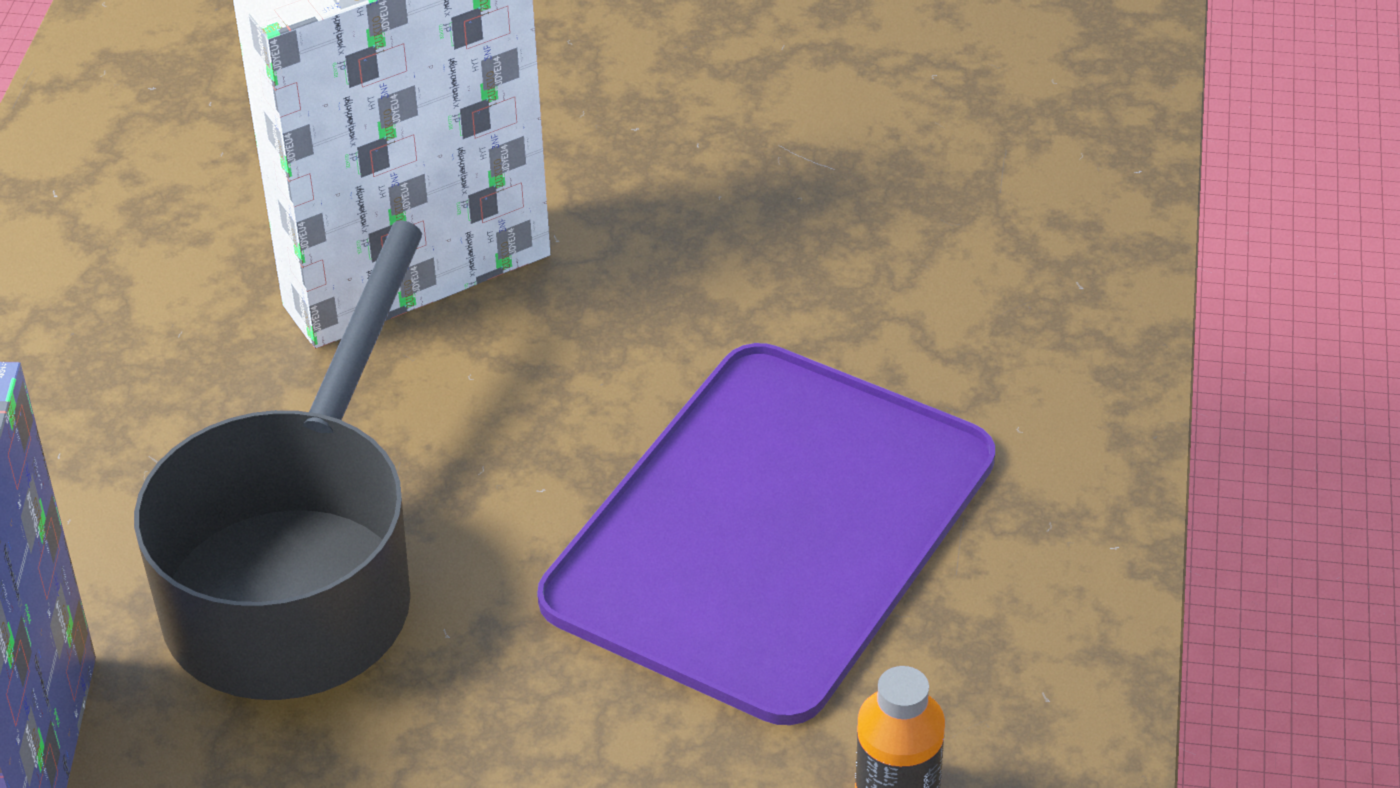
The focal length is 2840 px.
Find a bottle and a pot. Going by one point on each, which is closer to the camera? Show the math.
Bottle: pixel (900, 734), depth: about 168.2 cm
Pot: pixel (284, 531), depth: about 191.6 cm
Comparison: 168.2 < 191.6
Closer to the camera: bottle
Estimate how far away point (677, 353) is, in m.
2.038
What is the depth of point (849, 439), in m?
1.970
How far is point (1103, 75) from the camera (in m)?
2.256
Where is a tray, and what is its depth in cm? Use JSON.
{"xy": [768, 532], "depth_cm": 191.0}
